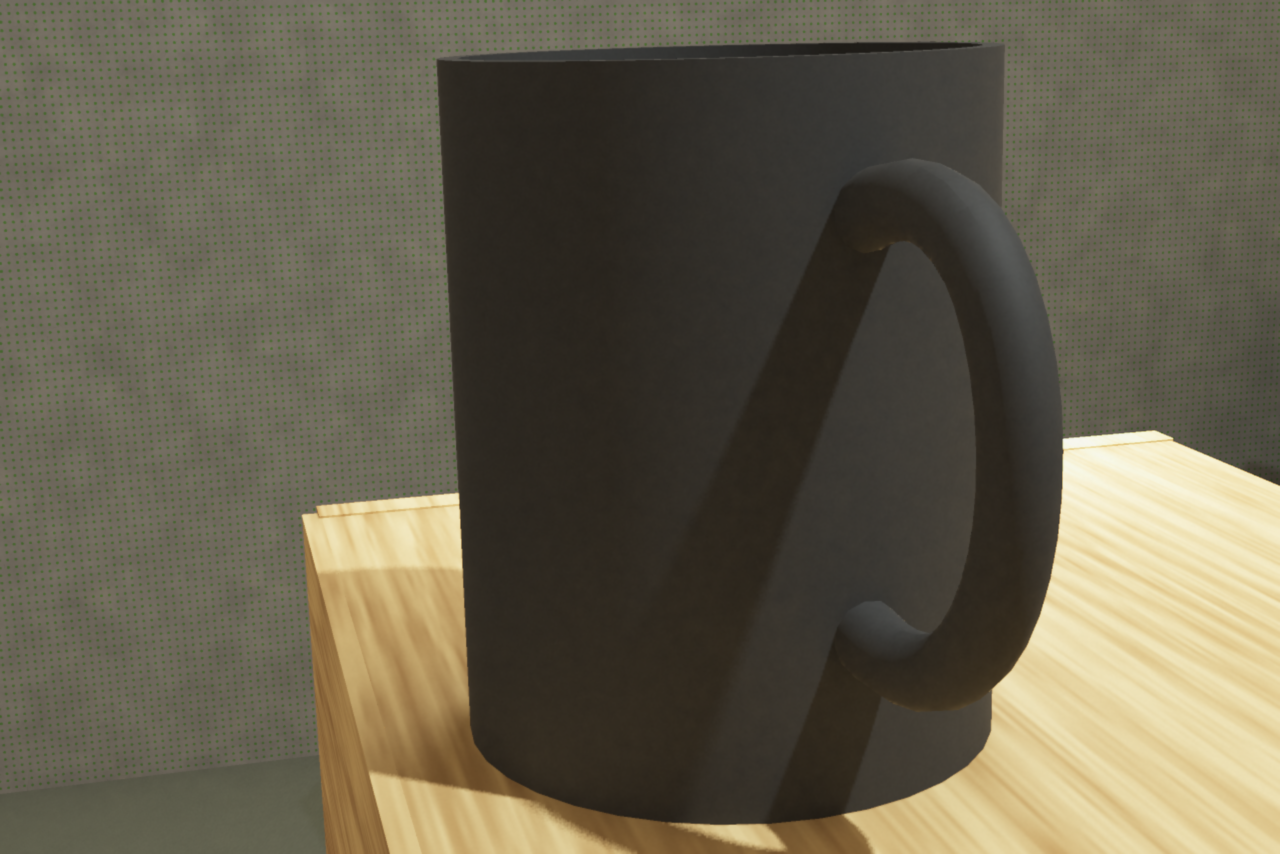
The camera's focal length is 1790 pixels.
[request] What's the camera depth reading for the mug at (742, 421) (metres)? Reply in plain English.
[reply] About 0.228 m.
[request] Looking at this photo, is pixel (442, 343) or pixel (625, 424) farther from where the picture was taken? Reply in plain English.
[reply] Probably pixel (442, 343).
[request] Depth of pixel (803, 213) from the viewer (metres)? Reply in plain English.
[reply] Its depth is about 0.223 m.
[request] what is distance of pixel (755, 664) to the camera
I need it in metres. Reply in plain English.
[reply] Roughly 0.235 m.
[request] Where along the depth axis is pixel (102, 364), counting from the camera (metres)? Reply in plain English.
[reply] 2.642 m or so.
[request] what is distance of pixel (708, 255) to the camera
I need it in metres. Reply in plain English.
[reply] 0.223 m, roughly.
